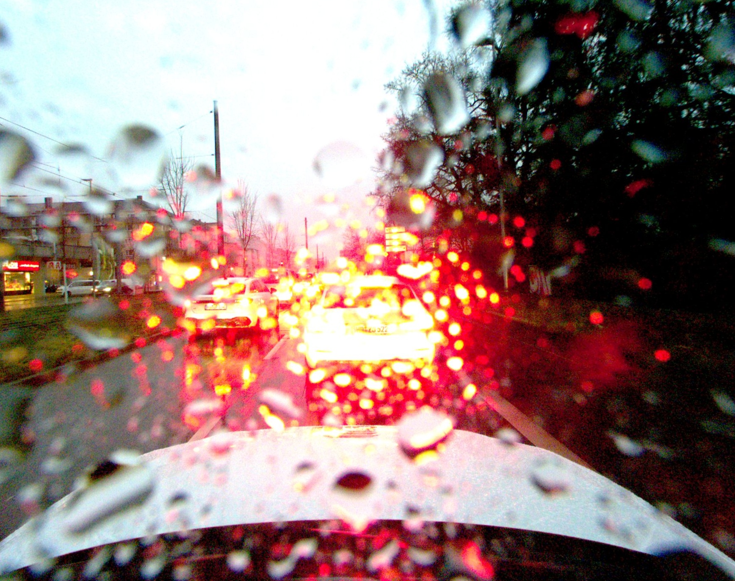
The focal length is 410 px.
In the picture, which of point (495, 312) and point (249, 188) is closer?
point (495, 312)

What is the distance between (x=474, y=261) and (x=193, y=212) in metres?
13.0

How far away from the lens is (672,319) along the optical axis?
6.09 metres

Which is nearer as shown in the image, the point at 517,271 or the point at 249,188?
the point at 517,271

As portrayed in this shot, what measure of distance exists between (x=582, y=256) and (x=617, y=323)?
3007mm

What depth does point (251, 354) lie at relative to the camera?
9.73m

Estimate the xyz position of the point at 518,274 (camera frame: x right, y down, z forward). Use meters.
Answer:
(5.32, -0.60, 15.14)

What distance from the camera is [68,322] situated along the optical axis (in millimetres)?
12927

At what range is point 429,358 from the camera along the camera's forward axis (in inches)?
210

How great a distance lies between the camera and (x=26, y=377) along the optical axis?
558 centimetres

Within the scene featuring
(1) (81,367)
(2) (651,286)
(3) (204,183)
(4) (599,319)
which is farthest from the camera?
(3) (204,183)

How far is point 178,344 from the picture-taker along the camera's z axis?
9.27m

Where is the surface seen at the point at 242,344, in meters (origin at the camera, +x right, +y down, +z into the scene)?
(-3.02, 1.24, 9.66)

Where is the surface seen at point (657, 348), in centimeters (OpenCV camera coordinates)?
(419, 81, 637)

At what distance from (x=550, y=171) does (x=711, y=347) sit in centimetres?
529

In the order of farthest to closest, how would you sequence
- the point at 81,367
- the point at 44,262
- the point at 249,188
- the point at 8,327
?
the point at 44,262 → the point at 249,188 → the point at 8,327 → the point at 81,367

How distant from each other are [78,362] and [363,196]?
31.7m

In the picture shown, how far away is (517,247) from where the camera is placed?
14933mm

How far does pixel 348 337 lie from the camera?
529 cm

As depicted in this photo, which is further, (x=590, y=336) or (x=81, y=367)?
(x=590, y=336)

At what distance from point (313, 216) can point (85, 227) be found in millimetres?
32675

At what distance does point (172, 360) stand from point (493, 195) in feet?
42.4

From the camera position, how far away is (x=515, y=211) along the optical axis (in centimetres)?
1539
